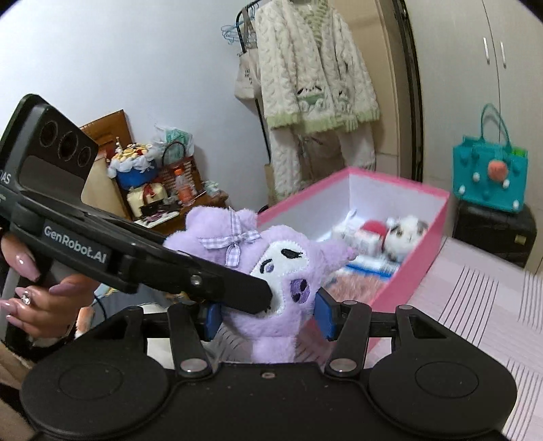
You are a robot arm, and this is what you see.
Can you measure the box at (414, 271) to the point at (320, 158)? Around 133.0cm.
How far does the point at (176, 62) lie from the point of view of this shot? Around 107.6cm.
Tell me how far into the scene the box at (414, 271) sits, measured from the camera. Around 26.2cm.
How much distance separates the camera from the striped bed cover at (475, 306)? Around 25.9cm.
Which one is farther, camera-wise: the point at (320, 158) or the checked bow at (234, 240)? The point at (320, 158).
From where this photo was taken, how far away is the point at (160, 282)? Around 9.5cm.
